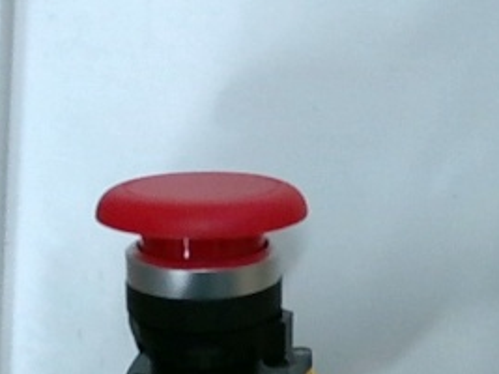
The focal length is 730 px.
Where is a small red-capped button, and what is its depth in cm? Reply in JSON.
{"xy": [212, 217], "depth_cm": 12.7}
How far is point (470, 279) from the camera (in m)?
0.217
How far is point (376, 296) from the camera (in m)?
0.216
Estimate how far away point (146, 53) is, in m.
0.201
